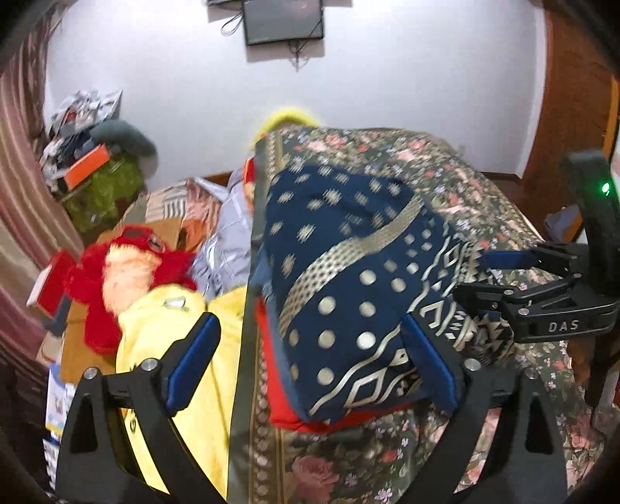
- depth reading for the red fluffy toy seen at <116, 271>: 13.1 inches
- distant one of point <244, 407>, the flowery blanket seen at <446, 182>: the flowery blanket seen at <446, 182>
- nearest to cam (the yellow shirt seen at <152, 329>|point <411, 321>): point <411, 321>
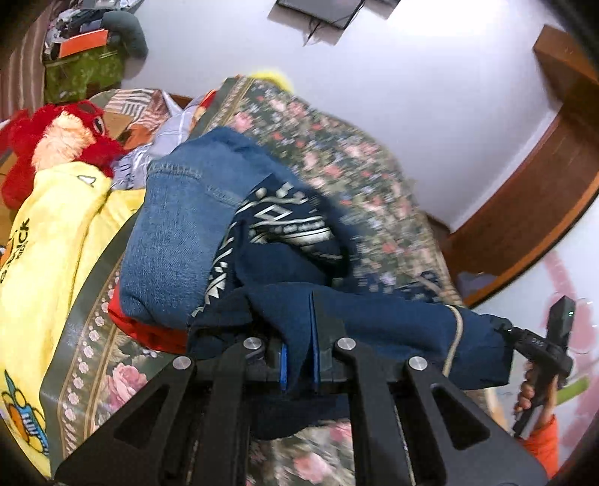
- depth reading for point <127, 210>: 11.0 inches
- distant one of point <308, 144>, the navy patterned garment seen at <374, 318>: point <308, 144>
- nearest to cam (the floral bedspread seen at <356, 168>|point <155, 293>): point <155, 293>
